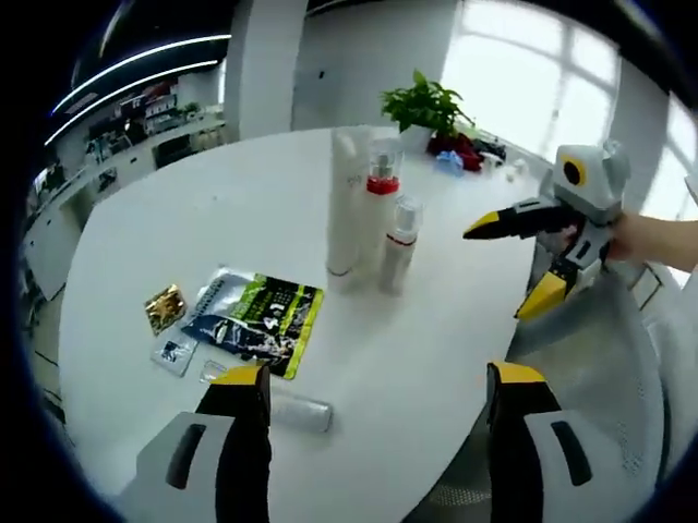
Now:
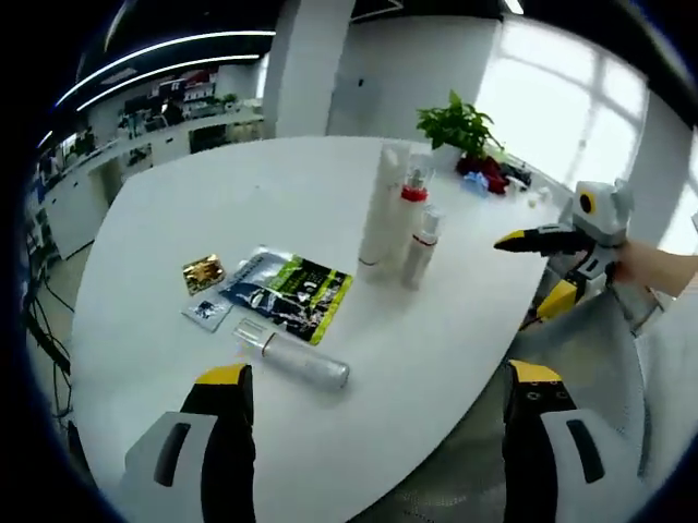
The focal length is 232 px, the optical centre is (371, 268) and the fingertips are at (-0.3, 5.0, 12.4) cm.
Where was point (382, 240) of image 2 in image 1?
[350, 244]
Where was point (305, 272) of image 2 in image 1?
[270, 292]
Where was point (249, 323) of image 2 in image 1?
[214, 364]
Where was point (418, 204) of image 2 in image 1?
[388, 197]
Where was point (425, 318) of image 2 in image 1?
[413, 327]
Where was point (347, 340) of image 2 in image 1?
[326, 368]
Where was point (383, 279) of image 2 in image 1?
[358, 287]
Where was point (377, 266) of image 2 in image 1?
[349, 275]
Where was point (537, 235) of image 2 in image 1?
[514, 215]
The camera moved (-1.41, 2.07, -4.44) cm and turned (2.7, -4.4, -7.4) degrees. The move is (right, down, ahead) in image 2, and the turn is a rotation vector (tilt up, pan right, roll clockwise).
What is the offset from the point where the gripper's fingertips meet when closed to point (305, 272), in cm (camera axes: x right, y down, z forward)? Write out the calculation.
Same point in image 1: (270, 292)
Lens distortion: too large to triangulate
Estimated depth ≈ 31.2 cm
Right of the camera ≈ -9.1 cm
Down from the camera ≈ 0.6 cm
Offset = (right, down, depth) - fingertips = (-9.1, 0.6, 31.2) - (-0.3, 5.0, 12.4) = (-8.8, -4.4, 18.8) cm
Between the fingers? no
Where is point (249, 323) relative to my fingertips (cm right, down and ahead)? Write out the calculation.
Same point in image 1: (214, 364)
Lens distortion: too large to triangulate
Estimated depth ≈ 21.4 cm
Right of the camera ≈ -12.9 cm
Down from the camera ≈ 5.8 cm
Offset = (right, down, depth) - fingertips = (-12.9, 5.8, 21.4) - (-0.3, 5.0, 12.4) = (-12.6, 0.8, 9.0) cm
Between the fingers? no
